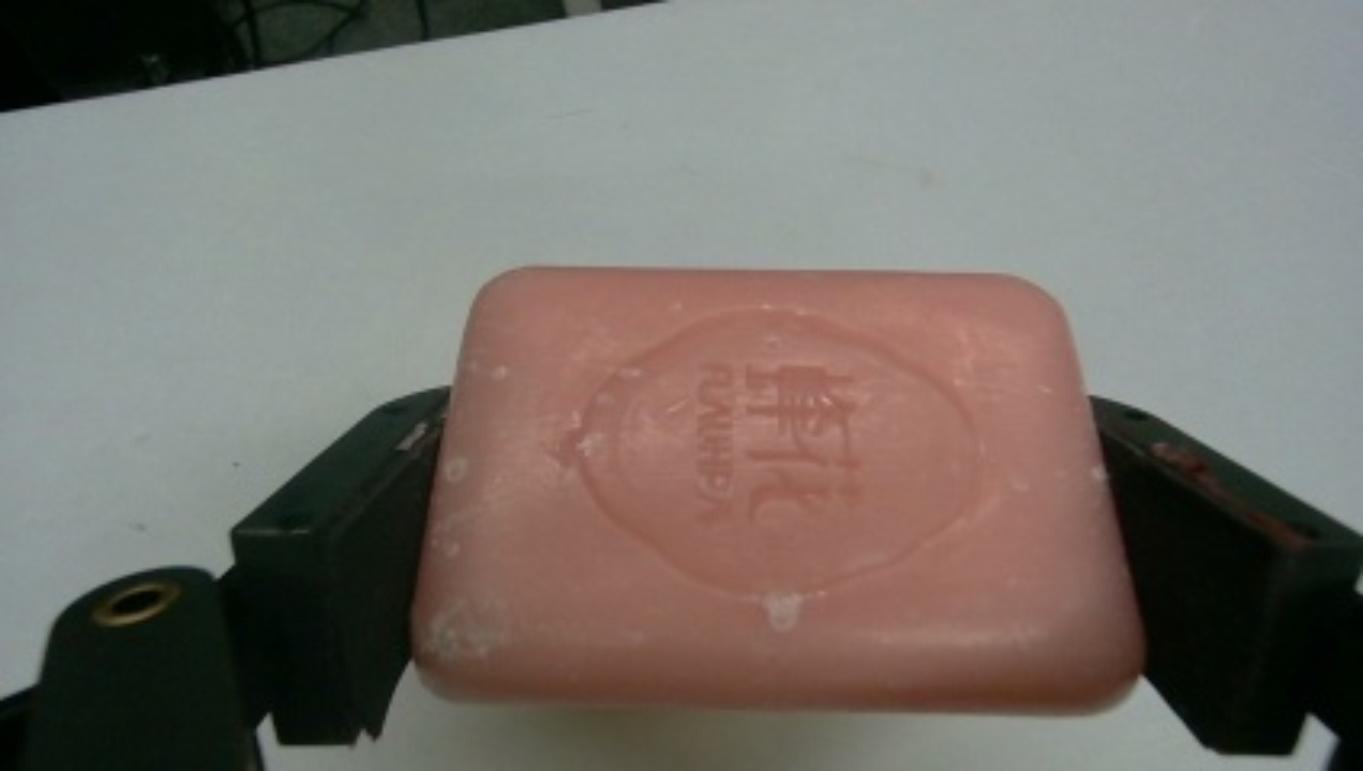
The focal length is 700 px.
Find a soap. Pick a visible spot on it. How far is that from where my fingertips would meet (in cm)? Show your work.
Where the fingertips would meet: at (741, 432), depth ~ 11.4 cm
Soap: at (773, 483), depth ~ 7.5 cm
Forward = object depth - fingertip depth = 7.5 - 11.4 = -3.9 cm
Right of the fingertips ~ 0.0 cm
Down from the fingertips ~ 0.3 cm
Straight-line distance = sqrt(forward**2 + right**2 + down**2) = sqrt((-3.9)**2 + 0.0**2 + 0.3**2) = 3.9 cm
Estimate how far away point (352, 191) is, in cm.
24.0
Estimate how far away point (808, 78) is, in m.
0.27
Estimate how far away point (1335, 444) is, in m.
0.20
